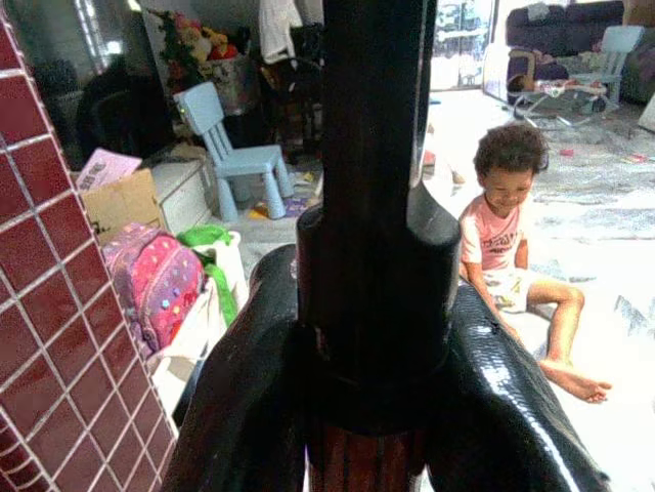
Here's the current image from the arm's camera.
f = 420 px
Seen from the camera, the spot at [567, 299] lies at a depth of 1.127 m.
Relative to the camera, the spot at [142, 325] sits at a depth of 0.648 m.
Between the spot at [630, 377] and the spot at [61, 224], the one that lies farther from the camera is the spot at [630, 377].
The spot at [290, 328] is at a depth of 0.065 m.
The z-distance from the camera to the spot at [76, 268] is 0.385 m.
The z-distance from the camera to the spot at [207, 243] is 0.902 m.
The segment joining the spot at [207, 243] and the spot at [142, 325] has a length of 0.286 m.
